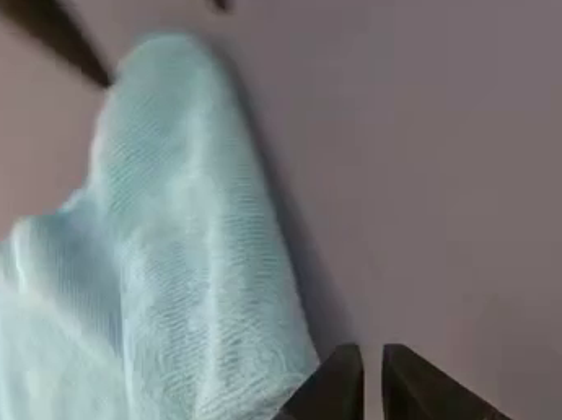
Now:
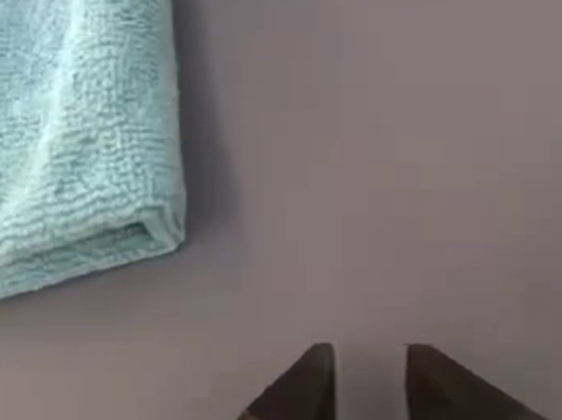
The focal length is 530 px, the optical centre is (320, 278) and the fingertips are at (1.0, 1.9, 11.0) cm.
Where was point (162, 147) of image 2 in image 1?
[288, 331]
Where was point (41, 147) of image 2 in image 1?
[210, 352]
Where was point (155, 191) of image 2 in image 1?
[289, 367]
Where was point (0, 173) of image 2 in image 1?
[191, 375]
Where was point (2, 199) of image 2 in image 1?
[195, 393]
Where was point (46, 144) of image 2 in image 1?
[212, 350]
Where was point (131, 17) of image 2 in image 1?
[248, 238]
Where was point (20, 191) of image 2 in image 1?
[205, 385]
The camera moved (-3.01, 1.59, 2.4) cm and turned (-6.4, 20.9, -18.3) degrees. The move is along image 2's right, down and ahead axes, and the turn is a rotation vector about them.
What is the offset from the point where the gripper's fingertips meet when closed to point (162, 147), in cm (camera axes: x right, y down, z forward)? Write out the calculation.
In image 1: (288, 331)
Lens distortion: small
Without the rotation = (288, 331) rotated by (6.4, -20.9, 18.3) degrees = (77, 227)
Disparity in x = 77 − 162 = -85 px
Pixels from centre = 77 − 320 = -243 px
Depth = (focal length × move right − pixels from centre × move ahead) ÷ disparity = (530 × (-3.01) − (-243) × 2.4) ÷ (-85) = (-1595.3 − (-583.2)) ÷ (-85) = -1012.1 ÷ (-85) = 11.9 cm
Right of the camera = (x − centre x) × depth ÷ focal length = (162 − 320) × 11.9 ÷ 530 = -3.5 cm
Down from the camera = (y − centre y) × depth ÷ focal length = (147 − 278) × 11.9 ÷ 530 = -2.9 cm
From the fingertips = (right, down, depth) − fingertips = (-3.5, -2.9, 11.9) − (1.0, 1.9, 11.0) = (-4.5, -4.8, 0.9) cm
Between the fingers? no
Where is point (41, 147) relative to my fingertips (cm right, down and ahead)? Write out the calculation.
In image 1: (210, 352)
Lens distortion: small
Without the rotation = (210, 352) rotated by (6.4, -20.9, 18.3) degrees = (-26, 221)
Disparity in y = 221 − 147 = 74 px
Pixels from centre = 221 − 278 = -57 px
Depth = (focal length × move down − pixels from centre × move ahead) ÷ disparity = (530 × 1.59 − (-57) × 2.4) ÷ 74 = (842.7 − (-136.8)) ÷ 74 = 979.5 ÷ 74 = 13.2 cm
Right of the camera = (x − centre x) × depth ÷ focal length = (41 − 320) × 13.2 ÷ 530 = -6.9 cm
Down from the camera = (y − centre y) × depth ÷ focal length = (147 − 278) × 13.2 ÷ 530 = -3.3 cm
From the fingertips = (right, down, depth) − fingertips = (-6.9, -3.3, 13.2) − (1.0, 1.9, 11.0) = (-7.9, -5.2, 2.2) cm
Between the fingers? no
